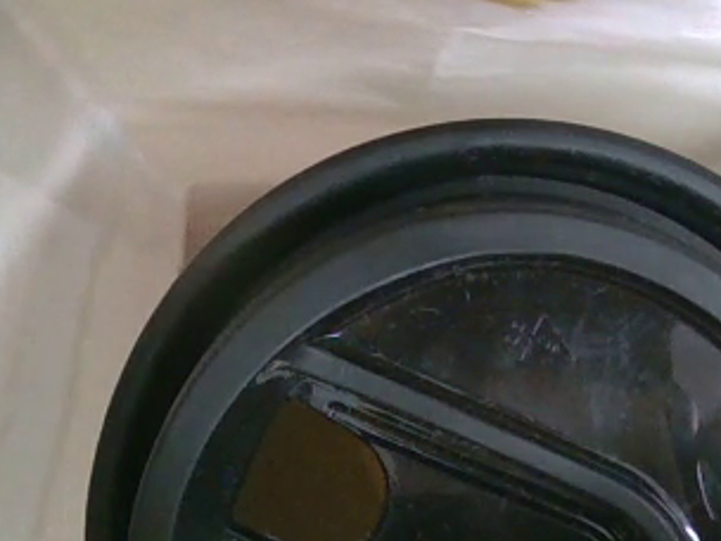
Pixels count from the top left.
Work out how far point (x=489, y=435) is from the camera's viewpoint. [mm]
About 83 millimeters from the camera.

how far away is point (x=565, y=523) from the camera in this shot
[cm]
Roughly 8.3 centimeters.

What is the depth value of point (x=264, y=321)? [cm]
Estimated at 8.3 centimeters.

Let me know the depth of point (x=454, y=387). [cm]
The depth is 8.3 centimeters.

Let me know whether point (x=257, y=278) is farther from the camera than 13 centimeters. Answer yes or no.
no

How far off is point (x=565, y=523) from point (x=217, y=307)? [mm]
About 40 millimeters.

